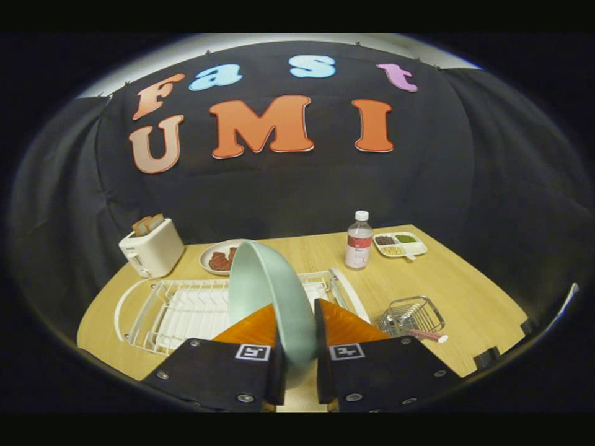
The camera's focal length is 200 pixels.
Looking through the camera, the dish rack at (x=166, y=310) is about 0.35 metres away.
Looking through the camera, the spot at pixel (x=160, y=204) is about 0.67 metres away.
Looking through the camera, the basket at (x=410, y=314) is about 0.30 metres away.
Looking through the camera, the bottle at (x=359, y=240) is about 0.45 metres away.
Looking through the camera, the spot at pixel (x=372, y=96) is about 0.56 metres away.
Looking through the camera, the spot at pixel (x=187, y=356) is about 0.06 metres away.
